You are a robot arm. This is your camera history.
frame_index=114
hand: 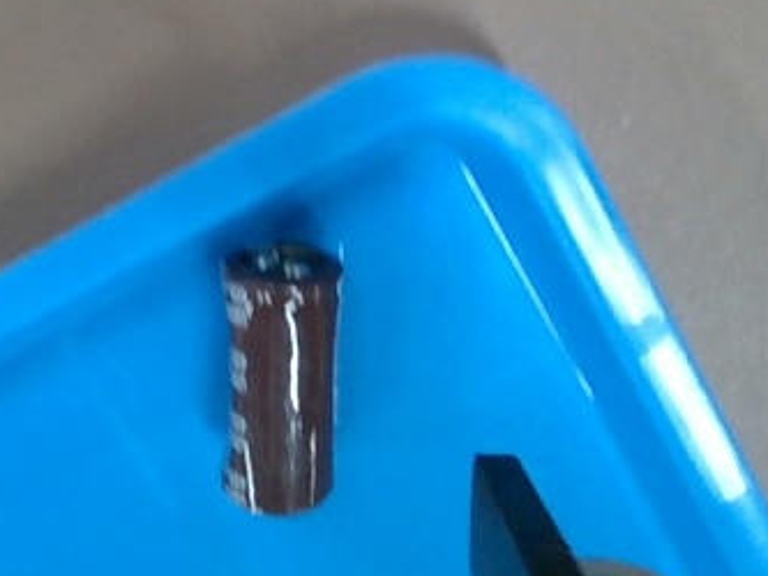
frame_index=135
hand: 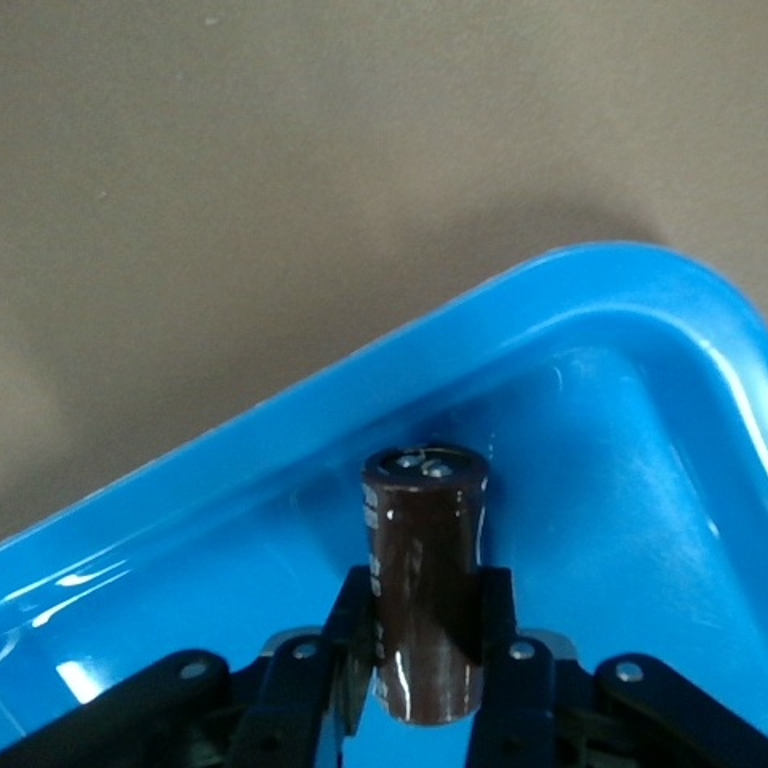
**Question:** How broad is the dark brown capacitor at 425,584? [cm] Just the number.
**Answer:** 2.4

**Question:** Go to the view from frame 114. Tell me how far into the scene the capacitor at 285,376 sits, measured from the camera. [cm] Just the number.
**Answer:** 21.1

